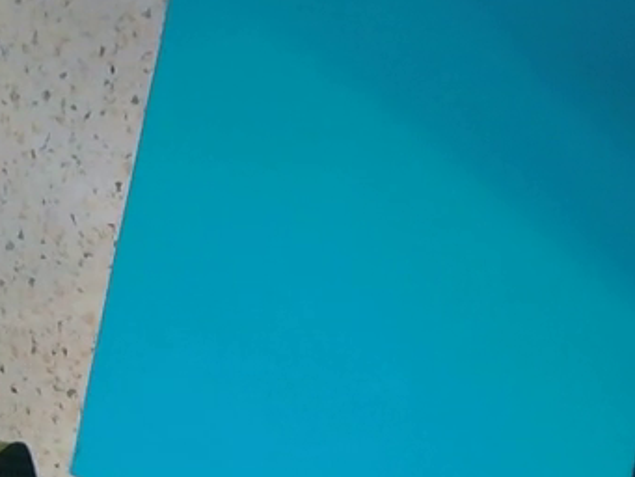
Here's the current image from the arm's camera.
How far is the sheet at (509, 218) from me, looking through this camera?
17.1 centimeters or so.
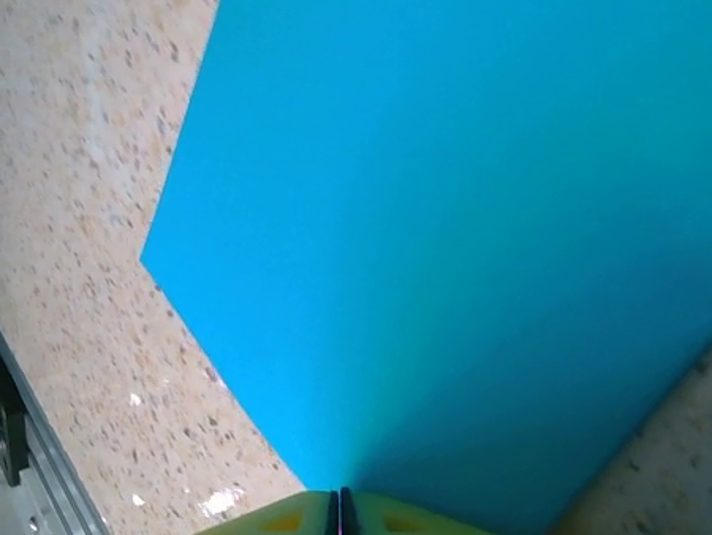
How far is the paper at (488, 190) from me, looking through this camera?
7.4 centimeters or so.
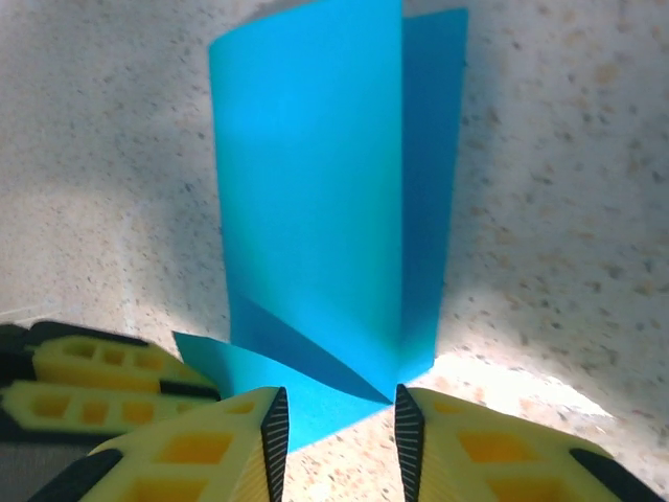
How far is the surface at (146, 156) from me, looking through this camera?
21.0 centimeters or so.
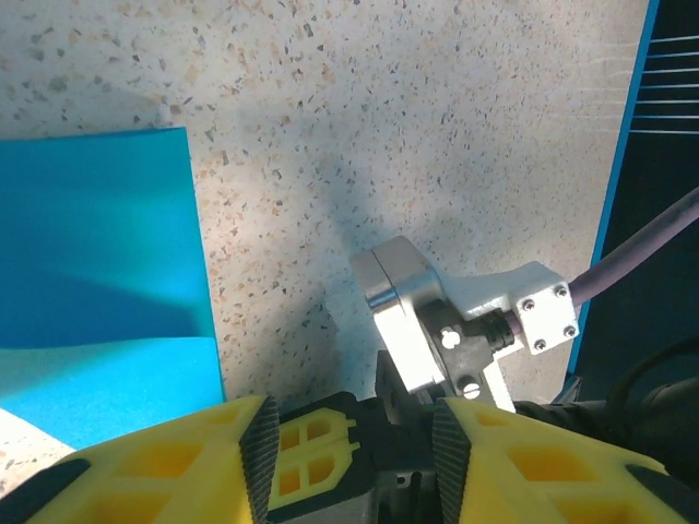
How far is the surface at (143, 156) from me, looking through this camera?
11.9 centimeters or so.
